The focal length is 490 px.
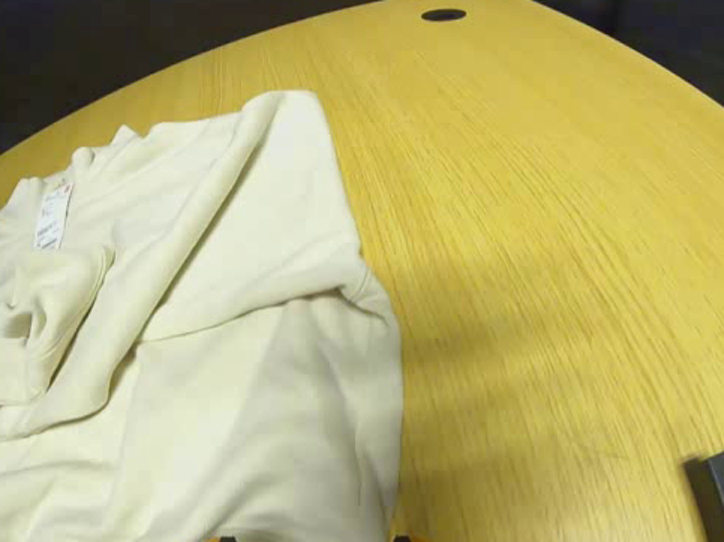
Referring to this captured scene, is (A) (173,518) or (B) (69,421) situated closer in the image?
(A) (173,518)

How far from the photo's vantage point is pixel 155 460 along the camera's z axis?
20.4 cm

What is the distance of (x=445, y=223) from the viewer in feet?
0.914

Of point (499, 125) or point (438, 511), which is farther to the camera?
point (499, 125)

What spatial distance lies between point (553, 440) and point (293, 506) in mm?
114

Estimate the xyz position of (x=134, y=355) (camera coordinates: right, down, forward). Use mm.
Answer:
(-136, 55, 260)

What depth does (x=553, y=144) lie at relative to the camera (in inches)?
12.17

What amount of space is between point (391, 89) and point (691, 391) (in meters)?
0.360

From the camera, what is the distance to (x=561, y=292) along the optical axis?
0.750 ft

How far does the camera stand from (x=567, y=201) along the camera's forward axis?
0.270 metres

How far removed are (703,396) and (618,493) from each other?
0.068 metres

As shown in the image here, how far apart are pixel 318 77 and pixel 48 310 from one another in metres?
0.367

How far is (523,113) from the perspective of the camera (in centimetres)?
34.4

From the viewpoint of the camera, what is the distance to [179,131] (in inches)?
16.66

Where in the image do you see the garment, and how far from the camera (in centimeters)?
(176, 372), 24.1 centimeters

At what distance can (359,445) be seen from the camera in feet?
0.625

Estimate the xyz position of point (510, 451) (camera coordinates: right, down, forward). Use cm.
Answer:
(6.5, 8.3, 18.1)

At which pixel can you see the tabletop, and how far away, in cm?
(607, 267), 23.2 cm

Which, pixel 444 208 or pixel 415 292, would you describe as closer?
pixel 415 292
